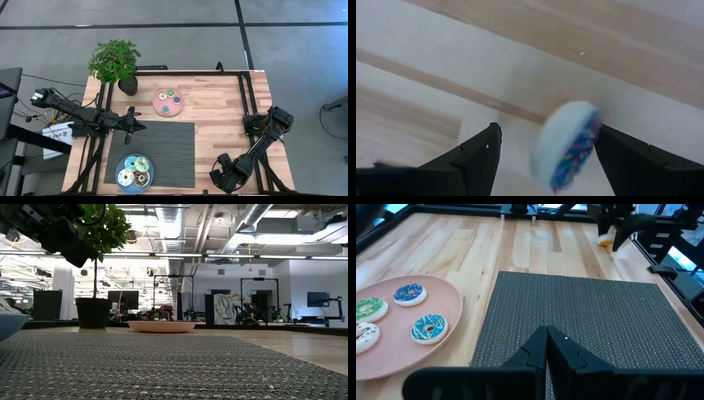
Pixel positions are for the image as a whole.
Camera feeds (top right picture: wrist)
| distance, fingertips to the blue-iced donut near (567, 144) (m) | 0.018 |
